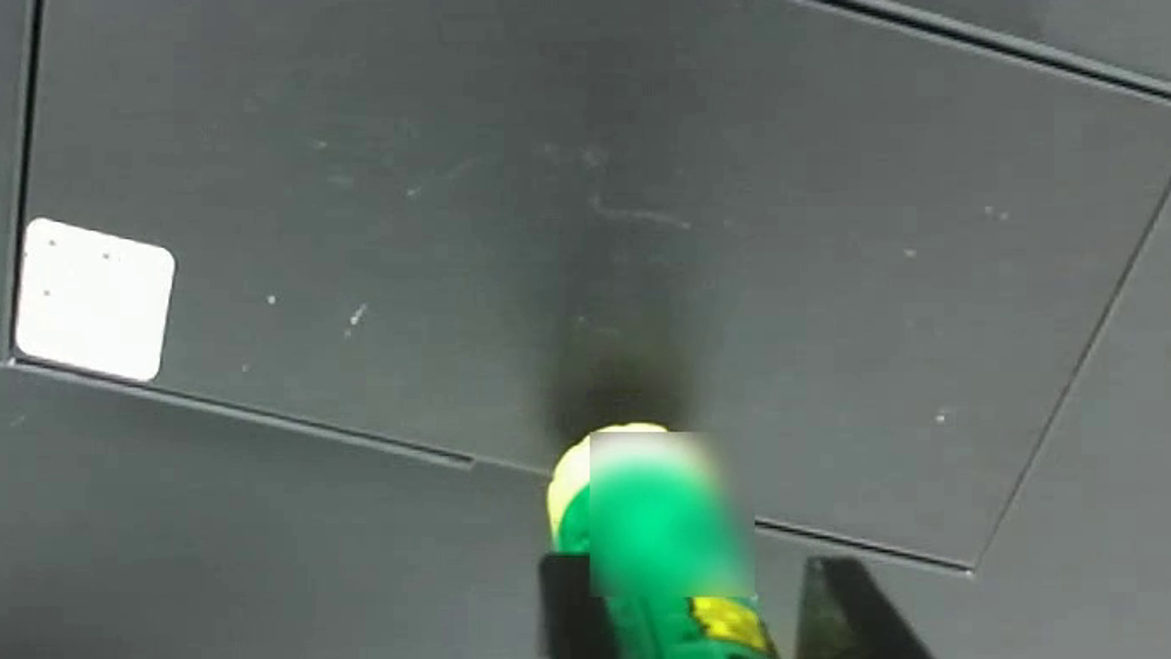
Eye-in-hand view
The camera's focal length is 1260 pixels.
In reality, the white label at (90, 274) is 3 cm wide.
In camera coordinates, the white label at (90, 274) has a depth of 23 cm.
